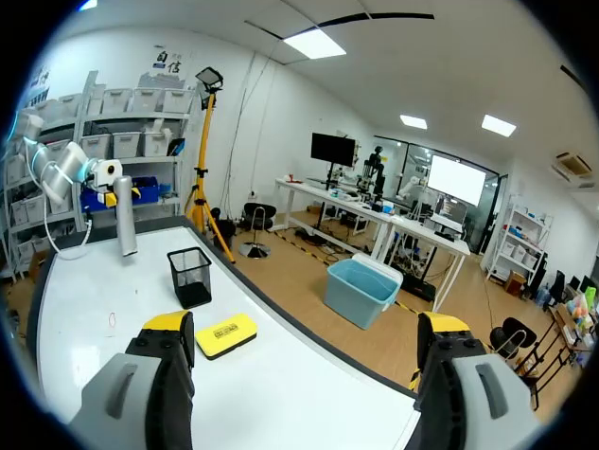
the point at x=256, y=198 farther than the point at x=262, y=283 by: 1.46m
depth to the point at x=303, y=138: 3.44m
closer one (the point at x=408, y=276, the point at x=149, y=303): the point at x=149, y=303
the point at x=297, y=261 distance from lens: 2.21m
